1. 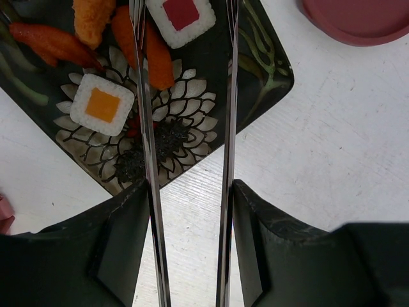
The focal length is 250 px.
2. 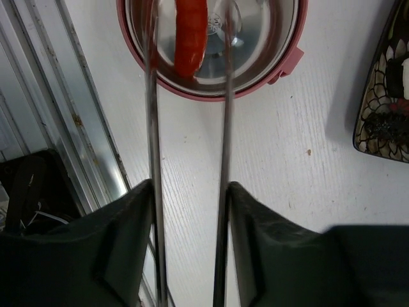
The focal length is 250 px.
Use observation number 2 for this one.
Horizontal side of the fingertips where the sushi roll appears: right
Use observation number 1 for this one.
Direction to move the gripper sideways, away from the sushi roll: right.
